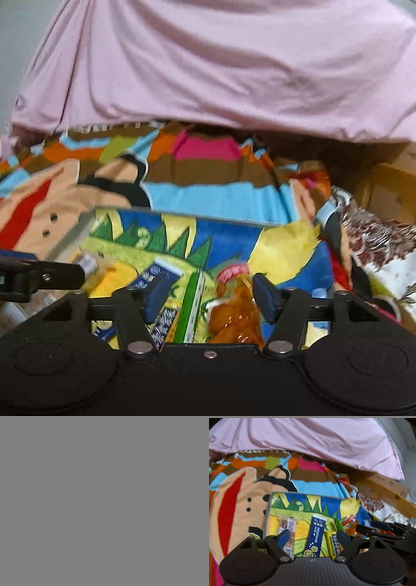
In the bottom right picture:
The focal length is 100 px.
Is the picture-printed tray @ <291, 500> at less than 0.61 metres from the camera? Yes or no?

Yes.

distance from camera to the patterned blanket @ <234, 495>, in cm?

About 21.2 centimetres.

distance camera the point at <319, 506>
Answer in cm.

About 35.0 centimetres.

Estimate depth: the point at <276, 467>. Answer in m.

About 0.332 metres.

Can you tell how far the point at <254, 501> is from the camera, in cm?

About 25.2 centimetres.

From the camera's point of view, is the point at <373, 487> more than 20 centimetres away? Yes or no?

Yes.

